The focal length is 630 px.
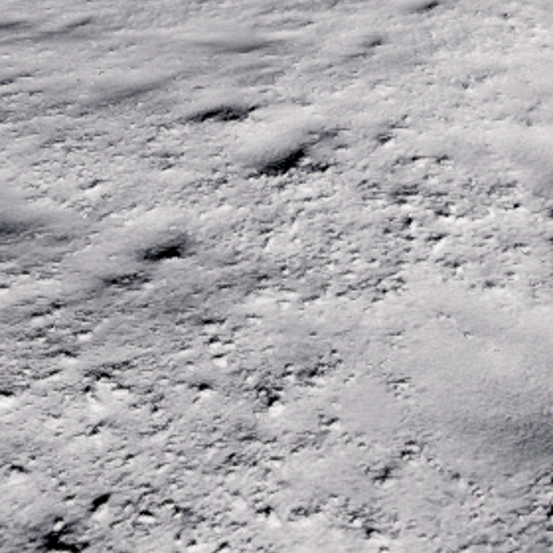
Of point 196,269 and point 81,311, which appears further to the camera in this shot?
point 196,269

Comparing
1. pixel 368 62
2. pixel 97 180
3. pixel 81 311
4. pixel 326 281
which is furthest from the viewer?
pixel 368 62

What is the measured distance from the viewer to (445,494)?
99.8 inches

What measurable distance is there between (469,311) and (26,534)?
248cm

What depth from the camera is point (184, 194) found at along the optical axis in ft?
15.3

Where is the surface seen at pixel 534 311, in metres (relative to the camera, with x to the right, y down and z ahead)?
(1.48, 0.20, 3.56)

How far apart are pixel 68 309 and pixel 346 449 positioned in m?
1.77

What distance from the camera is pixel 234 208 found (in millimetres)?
4485

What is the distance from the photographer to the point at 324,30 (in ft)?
24.5

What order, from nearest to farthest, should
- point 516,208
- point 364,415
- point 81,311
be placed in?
1. point 364,415
2. point 81,311
3. point 516,208

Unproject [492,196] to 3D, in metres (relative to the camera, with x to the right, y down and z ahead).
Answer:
(1.57, -0.57, 4.51)

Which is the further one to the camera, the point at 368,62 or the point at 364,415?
the point at 368,62

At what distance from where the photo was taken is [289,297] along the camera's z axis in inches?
144

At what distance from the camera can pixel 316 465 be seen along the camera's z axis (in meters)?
2.66

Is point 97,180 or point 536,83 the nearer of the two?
point 97,180

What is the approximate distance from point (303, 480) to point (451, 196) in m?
2.65

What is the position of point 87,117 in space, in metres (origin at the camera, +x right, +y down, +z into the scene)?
(-1.70, -1.44, 5.82)

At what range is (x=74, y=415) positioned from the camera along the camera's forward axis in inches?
113

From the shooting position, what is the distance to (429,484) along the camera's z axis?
2.57 meters

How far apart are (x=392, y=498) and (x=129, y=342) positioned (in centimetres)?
156

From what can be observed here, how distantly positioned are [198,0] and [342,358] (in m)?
7.34

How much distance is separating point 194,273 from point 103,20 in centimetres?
612

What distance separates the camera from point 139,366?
3.15m
